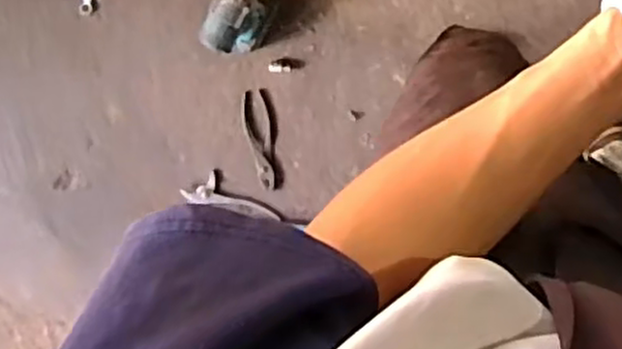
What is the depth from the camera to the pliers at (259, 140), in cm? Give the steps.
Opposite edges: (254, 89), (269, 192)
Real size parallel to the image plane ≈ 21.8 cm
Size in pixels = √((269 − 254)² + (192 − 89)²) = 104 px
Focal length ≈ 740 px
Distance = focal length × real size / size in pixels = 740 × 21.8 / 104 = 155.1 cm
